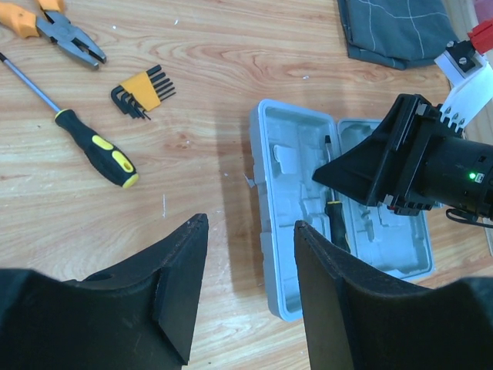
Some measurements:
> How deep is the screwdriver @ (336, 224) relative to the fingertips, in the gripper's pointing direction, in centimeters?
9.9 cm
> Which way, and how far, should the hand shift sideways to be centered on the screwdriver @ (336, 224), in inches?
right 3.6 in
